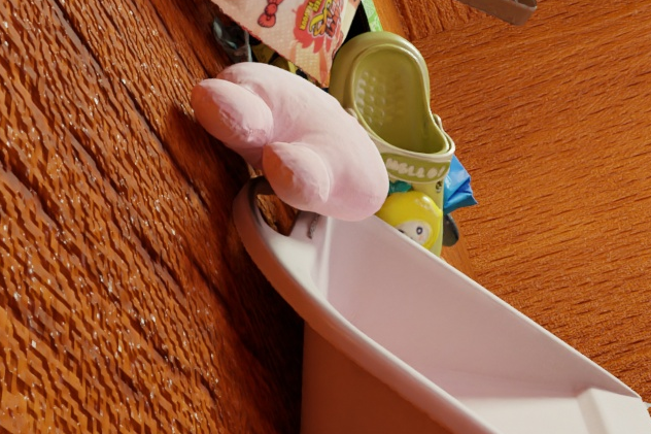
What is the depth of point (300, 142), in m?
0.498
